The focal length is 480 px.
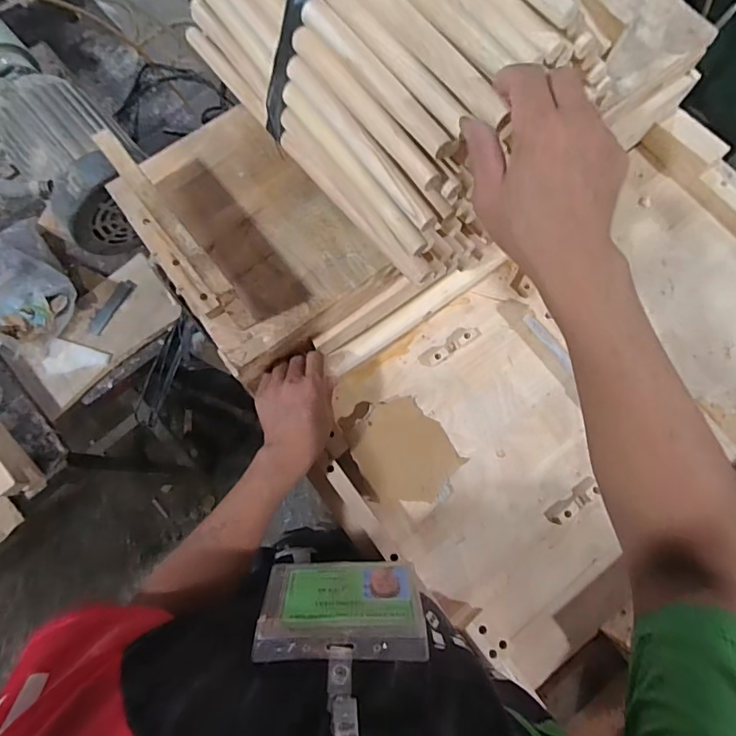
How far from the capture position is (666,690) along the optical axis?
0.28 meters

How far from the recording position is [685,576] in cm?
31.0

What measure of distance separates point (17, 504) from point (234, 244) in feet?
1.78

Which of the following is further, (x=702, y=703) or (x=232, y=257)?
(x=232, y=257)

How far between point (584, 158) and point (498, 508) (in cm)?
48.2

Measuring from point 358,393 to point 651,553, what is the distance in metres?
0.44

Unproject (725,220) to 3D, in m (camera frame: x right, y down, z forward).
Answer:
(0.553, -0.229, 0.744)

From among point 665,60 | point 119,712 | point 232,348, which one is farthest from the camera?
point 665,60

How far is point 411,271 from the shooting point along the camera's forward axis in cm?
46.0

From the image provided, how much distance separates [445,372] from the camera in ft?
2.29

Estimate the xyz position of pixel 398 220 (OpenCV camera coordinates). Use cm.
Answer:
(2.8, -13.5, 43.8)

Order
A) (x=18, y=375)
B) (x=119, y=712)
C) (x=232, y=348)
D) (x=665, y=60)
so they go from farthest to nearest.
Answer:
(x=18, y=375) → (x=665, y=60) → (x=232, y=348) → (x=119, y=712)

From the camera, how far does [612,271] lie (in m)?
0.31

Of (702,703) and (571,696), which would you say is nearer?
(702,703)

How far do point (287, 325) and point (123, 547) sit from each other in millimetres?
1309

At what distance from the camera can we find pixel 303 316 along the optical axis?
56.8 cm

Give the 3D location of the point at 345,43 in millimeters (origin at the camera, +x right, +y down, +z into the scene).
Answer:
(-19, -274, 405)

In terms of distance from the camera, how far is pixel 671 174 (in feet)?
2.53

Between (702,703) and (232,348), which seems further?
(232,348)

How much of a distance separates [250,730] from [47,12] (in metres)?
1.42

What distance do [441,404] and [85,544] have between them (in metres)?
1.36

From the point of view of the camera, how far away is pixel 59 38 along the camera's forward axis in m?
1.04

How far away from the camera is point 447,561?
0.64 meters
